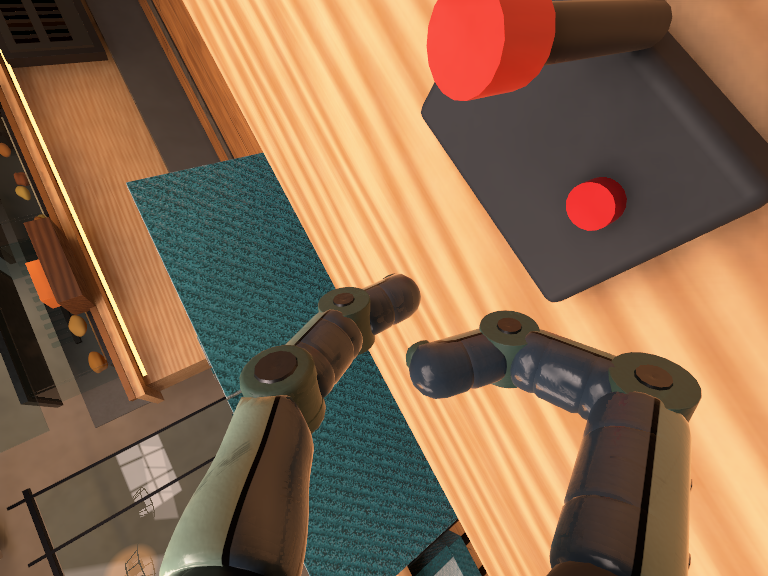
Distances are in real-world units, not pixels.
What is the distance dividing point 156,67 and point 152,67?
4.2 cm

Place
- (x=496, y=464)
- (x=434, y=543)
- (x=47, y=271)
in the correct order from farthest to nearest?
(x=47, y=271)
(x=434, y=543)
(x=496, y=464)

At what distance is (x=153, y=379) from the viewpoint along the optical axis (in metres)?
3.452

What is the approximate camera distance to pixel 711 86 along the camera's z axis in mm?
168

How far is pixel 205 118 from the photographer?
4109 millimetres

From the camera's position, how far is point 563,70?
0.627 ft

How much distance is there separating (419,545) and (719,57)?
949 millimetres

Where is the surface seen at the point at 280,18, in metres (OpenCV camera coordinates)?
(-0.134, -0.350, 0.480)

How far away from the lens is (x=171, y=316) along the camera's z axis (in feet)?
12.063

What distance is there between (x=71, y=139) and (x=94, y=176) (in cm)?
48.4

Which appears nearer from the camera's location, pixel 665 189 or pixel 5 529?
pixel 665 189

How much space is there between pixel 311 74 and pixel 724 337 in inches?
19.26

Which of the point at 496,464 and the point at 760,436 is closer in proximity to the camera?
the point at 760,436

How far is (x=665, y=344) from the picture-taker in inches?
9.50

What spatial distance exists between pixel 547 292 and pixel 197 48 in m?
4.211

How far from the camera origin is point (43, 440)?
4.618m

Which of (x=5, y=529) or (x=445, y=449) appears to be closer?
(x=445, y=449)

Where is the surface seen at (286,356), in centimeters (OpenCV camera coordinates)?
(-1.7, 1.2, 6.5)

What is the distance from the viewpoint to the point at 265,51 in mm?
552

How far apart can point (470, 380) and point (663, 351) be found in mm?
248

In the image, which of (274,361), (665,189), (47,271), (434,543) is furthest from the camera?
(47,271)

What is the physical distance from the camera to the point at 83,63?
4.196 m

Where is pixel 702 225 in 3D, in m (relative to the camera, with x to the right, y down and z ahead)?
(0.145, -0.029, 0.169)
